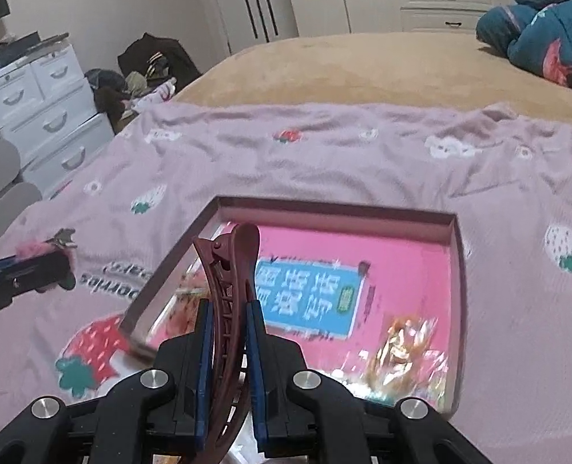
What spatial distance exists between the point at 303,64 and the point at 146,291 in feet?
3.303

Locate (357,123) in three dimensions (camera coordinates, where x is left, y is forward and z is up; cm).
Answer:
(-13.4, 60.7, 19.3)

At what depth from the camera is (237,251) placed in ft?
0.410

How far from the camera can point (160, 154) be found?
2.134ft

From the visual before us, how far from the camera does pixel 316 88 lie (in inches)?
33.97

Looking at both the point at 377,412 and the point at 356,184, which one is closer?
the point at 377,412

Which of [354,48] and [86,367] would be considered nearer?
[86,367]

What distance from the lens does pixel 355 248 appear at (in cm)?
39.6

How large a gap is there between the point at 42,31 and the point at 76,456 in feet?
7.035

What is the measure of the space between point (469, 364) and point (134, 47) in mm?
2468

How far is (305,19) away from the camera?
2291mm

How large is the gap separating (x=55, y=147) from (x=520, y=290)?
159.7 cm

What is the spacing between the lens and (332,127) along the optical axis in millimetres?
616

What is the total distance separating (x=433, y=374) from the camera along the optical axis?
0.264 m

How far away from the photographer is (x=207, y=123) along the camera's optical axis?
2.382 feet

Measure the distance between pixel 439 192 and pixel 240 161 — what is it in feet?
1.044

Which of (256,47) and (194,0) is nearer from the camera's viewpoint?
(256,47)

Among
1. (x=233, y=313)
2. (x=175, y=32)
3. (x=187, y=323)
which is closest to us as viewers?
(x=233, y=313)

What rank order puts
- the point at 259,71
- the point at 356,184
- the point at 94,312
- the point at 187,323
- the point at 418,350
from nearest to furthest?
1. the point at 418,350
2. the point at 187,323
3. the point at 94,312
4. the point at 356,184
5. the point at 259,71

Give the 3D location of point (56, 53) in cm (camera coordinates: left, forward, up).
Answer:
(98.4, 115.9, 80.4)

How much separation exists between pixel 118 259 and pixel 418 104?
2.202ft

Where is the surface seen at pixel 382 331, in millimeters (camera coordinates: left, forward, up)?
(-91, 307, -91)

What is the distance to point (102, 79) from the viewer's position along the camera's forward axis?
151.8 centimetres
